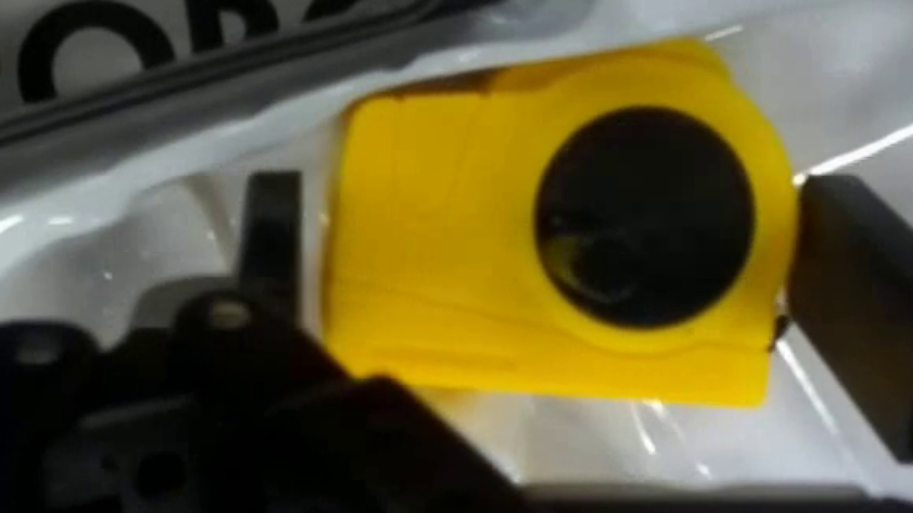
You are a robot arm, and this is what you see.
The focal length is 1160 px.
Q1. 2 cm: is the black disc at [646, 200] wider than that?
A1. Yes

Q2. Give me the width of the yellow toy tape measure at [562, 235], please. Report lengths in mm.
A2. 64 mm

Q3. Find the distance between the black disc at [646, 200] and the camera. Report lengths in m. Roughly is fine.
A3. 0.16 m

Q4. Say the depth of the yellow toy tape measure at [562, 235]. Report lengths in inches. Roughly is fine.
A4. 6 in

